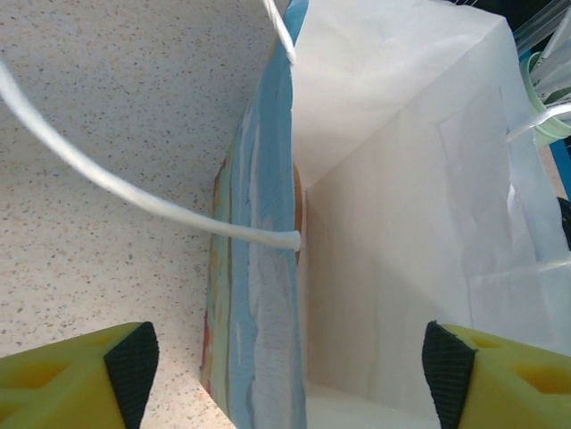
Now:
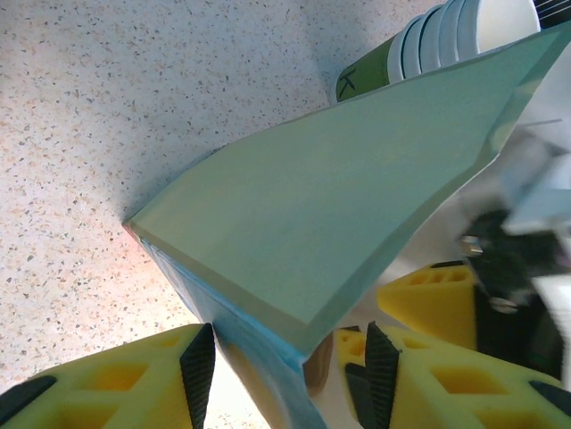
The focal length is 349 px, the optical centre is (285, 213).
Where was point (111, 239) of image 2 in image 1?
[89, 282]
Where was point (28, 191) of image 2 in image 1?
[14, 255]
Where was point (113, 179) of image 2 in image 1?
[83, 231]
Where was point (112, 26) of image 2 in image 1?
[67, 118]
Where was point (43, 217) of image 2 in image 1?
[27, 274]
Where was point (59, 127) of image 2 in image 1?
[33, 200]
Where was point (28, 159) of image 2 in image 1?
[12, 230]
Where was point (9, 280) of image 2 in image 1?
[3, 332]
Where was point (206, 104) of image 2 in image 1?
[154, 156]
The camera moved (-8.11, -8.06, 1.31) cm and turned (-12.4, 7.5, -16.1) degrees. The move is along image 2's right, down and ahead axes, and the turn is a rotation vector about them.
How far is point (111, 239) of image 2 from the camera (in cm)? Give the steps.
Match in image 1: (89, 282)
Lens distortion: small
Without the rotation = (89, 282) rotated by (12.4, -7.5, 16.1) degrees = (23, 141)
Shift in y = 141 − 239 = -98 px
Pixels from centre = 141 − 213 = -72 px
Depth = (focal length × move down − pixels from centre × move ahead) / shift = (349 × (-8.06) − (-72) × 1.31) / (-98) = (-2812.94 − (-94.32)) / (-98) = -2718.62 / (-98) = 27.7 cm
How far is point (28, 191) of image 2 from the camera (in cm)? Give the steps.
Match in image 1: (14, 255)
Lens distortion: small
Without the rotation = (14, 255) rotated by (12.4, -7.5, 16.1) degrees = (-65, 85)
Shift in y = 85 − 191 = -106 px
Pixels from centre = 85 − 213 = -128 px
Depth = (focal length × move down − pixels from centre × move ahead) / shift = (349 × (-8.06) − (-128) × 1.31) / (-106) = (-2812.94 − (-167.68)) / (-106) = -2645.26 / (-106) = 25.0 cm
